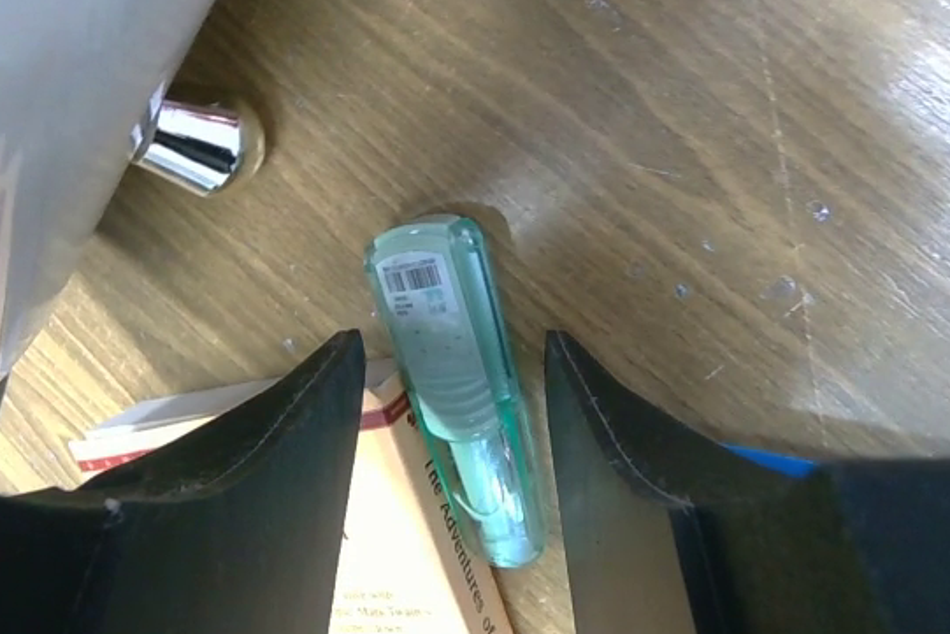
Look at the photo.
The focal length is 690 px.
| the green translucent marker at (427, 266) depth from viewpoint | 14.0 centimetres |
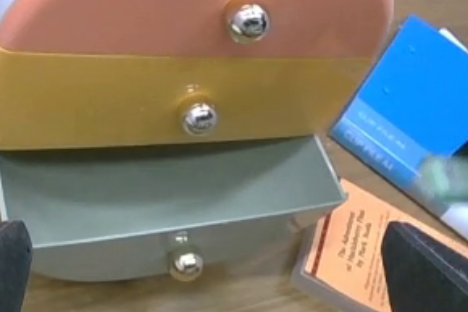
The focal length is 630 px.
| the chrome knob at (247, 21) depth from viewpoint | 29.5 centimetres |
